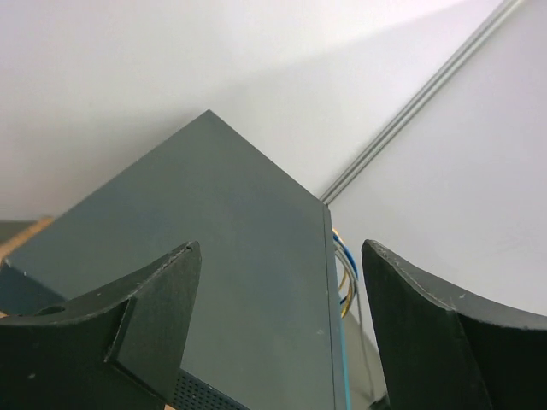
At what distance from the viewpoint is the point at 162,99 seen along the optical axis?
20.75 inches

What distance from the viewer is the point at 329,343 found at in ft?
1.14

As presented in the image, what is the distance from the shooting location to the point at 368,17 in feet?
2.10

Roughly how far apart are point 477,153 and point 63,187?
93.6cm

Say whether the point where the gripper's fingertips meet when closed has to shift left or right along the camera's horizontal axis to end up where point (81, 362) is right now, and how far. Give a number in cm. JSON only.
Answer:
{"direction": "left", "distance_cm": 3.9}

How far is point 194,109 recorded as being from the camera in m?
0.58

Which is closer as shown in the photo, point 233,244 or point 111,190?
point 111,190

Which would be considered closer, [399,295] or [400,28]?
[399,295]

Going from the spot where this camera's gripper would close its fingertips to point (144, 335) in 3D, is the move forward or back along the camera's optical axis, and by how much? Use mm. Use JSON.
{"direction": "back", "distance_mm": 58}

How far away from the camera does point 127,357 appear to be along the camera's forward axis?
0.08 m

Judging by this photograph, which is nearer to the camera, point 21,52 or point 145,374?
point 145,374

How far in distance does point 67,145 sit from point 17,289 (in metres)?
0.37

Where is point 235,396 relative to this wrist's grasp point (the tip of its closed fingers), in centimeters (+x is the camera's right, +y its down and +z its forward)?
(-3.1, 11.5, 8.2)

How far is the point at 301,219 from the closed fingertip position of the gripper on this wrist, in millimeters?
374

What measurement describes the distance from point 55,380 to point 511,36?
1100mm

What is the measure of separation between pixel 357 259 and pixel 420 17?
0.67m

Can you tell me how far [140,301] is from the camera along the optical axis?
0.09 meters

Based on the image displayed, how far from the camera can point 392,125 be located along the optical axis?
983 mm

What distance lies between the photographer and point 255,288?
33.0 cm

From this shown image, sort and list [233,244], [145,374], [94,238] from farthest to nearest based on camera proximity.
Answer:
[233,244]
[94,238]
[145,374]

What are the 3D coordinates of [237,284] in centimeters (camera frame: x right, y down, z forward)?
(-3.8, 7.4, 31.4)

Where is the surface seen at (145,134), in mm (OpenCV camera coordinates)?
(-223, -120, 562)

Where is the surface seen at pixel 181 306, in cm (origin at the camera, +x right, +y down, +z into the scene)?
(-3.5, 3.7, 12.2)

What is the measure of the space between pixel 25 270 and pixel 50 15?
12.81 inches

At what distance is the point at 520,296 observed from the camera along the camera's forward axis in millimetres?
779

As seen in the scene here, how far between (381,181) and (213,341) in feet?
2.81

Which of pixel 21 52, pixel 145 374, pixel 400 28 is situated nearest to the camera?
pixel 145 374
